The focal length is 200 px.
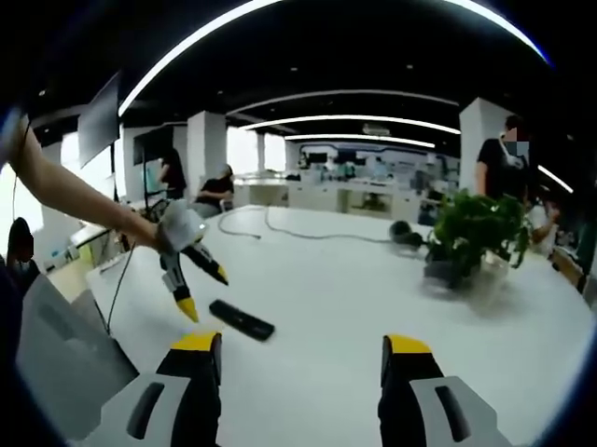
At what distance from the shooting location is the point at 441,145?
275.2 cm

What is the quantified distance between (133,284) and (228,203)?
159.4 cm

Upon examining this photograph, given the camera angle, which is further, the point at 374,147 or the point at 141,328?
the point at 374,147

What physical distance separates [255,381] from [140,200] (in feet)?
11.00

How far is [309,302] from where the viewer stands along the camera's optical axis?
1.384ft

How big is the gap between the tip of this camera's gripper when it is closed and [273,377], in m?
0.20

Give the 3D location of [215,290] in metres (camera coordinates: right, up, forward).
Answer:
(-0.207, -0.128, 0.450)

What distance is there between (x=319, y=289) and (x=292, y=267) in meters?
0.12

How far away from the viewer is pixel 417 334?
0.31 metres

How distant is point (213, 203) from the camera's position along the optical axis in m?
1.92

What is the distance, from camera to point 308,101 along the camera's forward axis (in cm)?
242.1

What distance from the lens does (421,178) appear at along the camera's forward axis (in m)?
2.05

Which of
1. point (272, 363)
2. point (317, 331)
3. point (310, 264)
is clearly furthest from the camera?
point (310, 264)

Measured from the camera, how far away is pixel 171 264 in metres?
0.28

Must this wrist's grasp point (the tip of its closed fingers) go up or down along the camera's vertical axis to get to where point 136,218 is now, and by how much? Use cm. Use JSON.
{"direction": "up", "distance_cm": 9.1}

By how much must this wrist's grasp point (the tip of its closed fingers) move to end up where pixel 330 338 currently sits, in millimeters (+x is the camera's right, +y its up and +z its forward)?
(46, -127, 197)

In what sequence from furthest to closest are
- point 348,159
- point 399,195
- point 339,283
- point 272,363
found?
point 348,159 → point 399,195 → point 339,283 → point 272,363

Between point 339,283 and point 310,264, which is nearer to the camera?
point 339,283

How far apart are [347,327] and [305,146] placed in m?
4.25

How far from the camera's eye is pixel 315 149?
3.92 meters

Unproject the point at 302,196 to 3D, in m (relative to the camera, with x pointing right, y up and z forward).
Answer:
(0.043, 0.520, 2.362)

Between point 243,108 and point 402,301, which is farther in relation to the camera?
point 243,108

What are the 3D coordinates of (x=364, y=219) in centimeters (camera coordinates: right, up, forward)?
(34.8, 10.4, 101.3)

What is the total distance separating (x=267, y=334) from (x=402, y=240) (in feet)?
1.68

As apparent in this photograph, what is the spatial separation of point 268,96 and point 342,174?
1982 mm

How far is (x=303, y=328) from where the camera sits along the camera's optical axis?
0.35 m

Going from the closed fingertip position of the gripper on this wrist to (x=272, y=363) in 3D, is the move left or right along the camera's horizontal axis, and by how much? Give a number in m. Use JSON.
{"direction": "left", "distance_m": 0.054}
